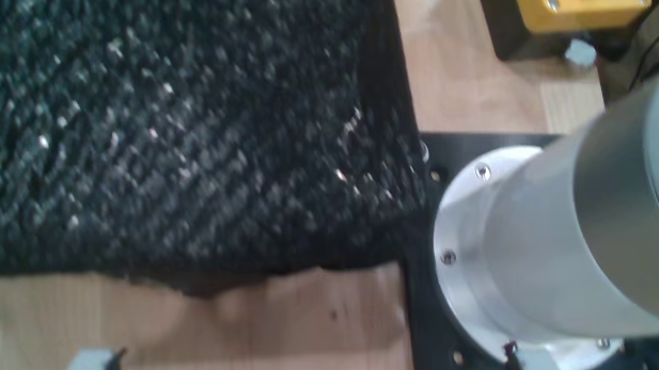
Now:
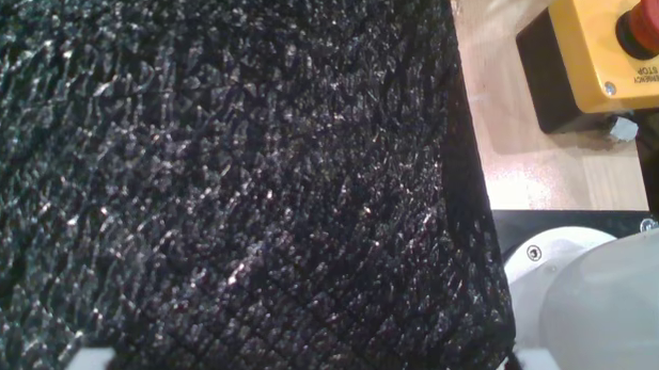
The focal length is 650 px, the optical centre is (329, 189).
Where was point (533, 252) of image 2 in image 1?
[482, 171]
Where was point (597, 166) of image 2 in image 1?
[555, 93]
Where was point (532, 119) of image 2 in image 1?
[488, 48]
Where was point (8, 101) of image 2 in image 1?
out of view
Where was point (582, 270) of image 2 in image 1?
[524, 181]
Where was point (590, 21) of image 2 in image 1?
out of view
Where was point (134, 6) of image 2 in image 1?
out of view
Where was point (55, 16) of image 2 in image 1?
out of view
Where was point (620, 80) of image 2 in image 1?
out of view
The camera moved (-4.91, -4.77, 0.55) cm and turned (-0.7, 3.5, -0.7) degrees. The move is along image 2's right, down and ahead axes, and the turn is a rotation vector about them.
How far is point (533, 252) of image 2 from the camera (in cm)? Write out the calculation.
Same point in image 1: (482, 171)
Lens distortion: small
With the camera's turn undone = (482, 171) rotated by (0.7, -3.5, 0.7) degrees = (441, 165)
Parallax in x = 441 - 533 = -92 px
Pixels from centre = 441 - 329 = 112 px
Depth = (focal length × move right - pixels from centre × move ahead) / parallax = (650 × (-4.91) - 112 × 0.55) / (-92) = (-3191.5 - 61.6) / (-92) = -3253.1 / (-92) = 35.4 cm
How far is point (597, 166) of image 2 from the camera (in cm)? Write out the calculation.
Same point in image 1: (555, 93)
Lens distortion: small
With the camera's turn undone = (555, 93) rotated by (0.7, -3.5, 0.7) degrees = (513, 89)
Parallax in x = 513 - 597 = -84 px
Pixels from centre = 513 - 329 = 184 px
Depth = (focal length × move right - pixels from centre × move ahead) / parallax = (650 × (-4.91) - 184 × 0.55) / (-84) = (-3191.5 - 101.2) / (-84) = -3292.7 / (-84) = 39.2 cm
